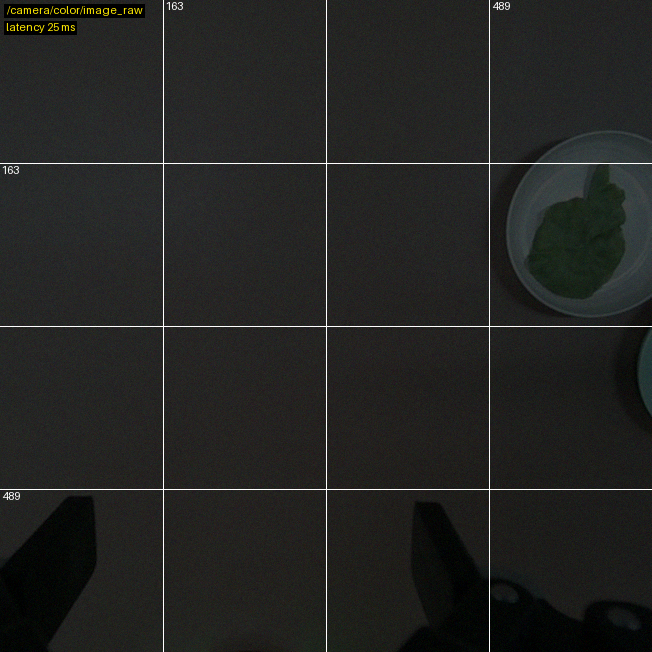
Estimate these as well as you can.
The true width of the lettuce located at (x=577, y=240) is 124 millimetres.
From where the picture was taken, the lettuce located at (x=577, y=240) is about 584 millimetres away.
